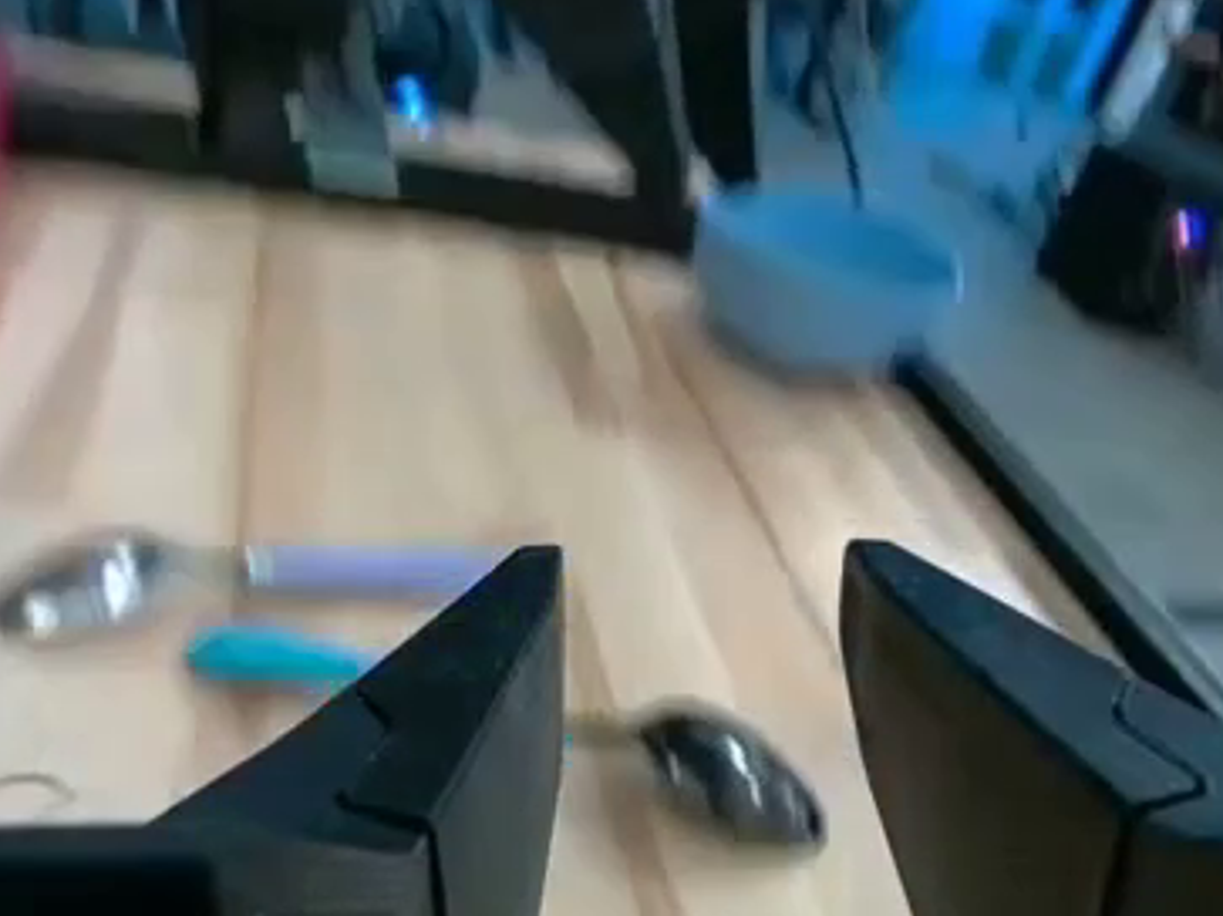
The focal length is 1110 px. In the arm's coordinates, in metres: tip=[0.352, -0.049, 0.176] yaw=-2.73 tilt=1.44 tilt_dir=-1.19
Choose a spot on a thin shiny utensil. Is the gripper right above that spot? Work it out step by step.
Thin shiny utensil: at (99, 580)
Going straight down, the gripper lands: below the picture
Offset right in the picture ~ -0.138 m
Offset up in the picture ~ 0.189 m
Picture right, in the arm's axes = (cos(yaw), sin(yaw)) = (cos(-2.73), sin(-2.73)) = (-0.916, -0.400)
Picture up, in the arm's axes = (-sin(yaw), cos(yaw)) = (0.400, -0.916)
Move = offset right * picture right + offset up * picture up = -0.138 * (-0.916, -0.400) + 0.189 * (0.400, -0.916) = (0.202, -0.118) m
New position = tip + move = (0.352, -0.049) + (0.202, -0.118) = (0.554, -0.167) m
Distance to move = sqrt(0.202**2 + (-0.118)**2) = 0.234 m
Lined up (within 0.02 m)? 0.234 >= 0.02, so no
